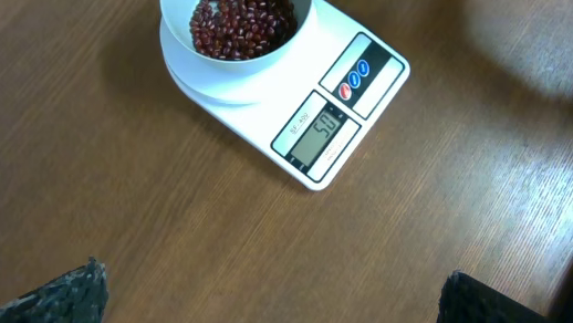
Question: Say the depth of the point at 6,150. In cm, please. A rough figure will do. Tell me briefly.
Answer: The z-distance from the camera to the point at 6,150 is 34 cm.

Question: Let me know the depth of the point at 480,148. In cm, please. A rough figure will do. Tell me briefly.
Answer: The camera is separated from the point at 480,148 by 34 cm.

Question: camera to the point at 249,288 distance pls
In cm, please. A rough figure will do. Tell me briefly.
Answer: The range from the camera to the point at 249,288 is 32 cm.

